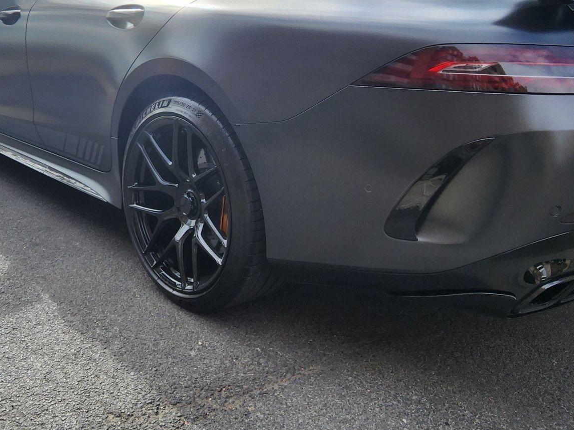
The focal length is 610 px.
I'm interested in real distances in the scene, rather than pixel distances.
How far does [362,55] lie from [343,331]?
3.44ft

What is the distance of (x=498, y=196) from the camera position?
1.63 meters

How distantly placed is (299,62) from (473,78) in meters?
0.54

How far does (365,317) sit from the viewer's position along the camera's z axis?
2.42 meters

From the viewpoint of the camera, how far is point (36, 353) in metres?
2.04

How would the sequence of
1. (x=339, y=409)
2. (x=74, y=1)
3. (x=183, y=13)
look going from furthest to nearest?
(x=74, y=1) > (x=183, y=13) > (x=339, y=409)

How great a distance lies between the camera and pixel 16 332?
2154 millimetres

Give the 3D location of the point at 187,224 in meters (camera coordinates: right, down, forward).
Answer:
(-0.39, 0.04, 2.35)

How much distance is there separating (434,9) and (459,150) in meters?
0.40

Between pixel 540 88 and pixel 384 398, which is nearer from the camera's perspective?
pixel 540 88

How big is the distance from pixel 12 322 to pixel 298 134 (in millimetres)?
1279

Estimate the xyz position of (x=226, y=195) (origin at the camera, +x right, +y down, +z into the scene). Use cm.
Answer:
(-22, -7, 216)

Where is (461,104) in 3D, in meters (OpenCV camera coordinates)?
(0.45, -0.29, 1.60)

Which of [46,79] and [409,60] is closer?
[409,60]

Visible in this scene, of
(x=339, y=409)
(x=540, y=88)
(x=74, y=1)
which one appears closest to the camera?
(x=540, y=88)

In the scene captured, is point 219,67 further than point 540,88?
Yes

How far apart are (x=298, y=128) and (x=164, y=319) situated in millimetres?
943

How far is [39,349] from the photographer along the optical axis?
206 cm

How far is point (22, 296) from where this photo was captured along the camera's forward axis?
94.9 inches

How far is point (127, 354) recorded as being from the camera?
207 cm

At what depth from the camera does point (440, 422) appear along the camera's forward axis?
1.82 meters

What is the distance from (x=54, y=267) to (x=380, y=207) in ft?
5.34

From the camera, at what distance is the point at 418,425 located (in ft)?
5.89
